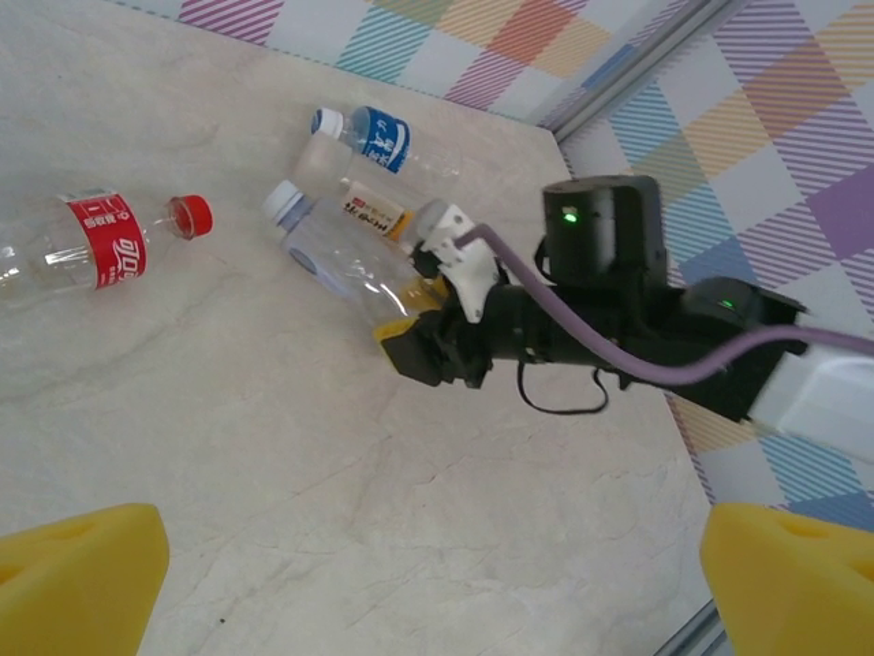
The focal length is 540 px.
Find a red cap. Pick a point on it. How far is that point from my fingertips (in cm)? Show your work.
Where the fingertips would meet: pixel (433, 532), depth ≈ 9.3 cm
Red cap: pixel (193, 211), depth ≈ 38.3 cm
Ahead = object depth - fingertip depth = 38.3 - 9.3 = 29.0 cm
Right of the fingertips ≈ -17.0 cm
Down from the fingertips ≈ -12.0 cm
Total distance = √(ahead² + right² + down²) = √(29.0² + (-17.0)² + (-12.0)²) = 35.7 cm
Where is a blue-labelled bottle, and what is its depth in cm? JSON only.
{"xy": [424, 160], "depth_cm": 63.6}
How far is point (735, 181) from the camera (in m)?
0.720
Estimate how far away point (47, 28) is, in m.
0.418
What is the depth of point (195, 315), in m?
0.399
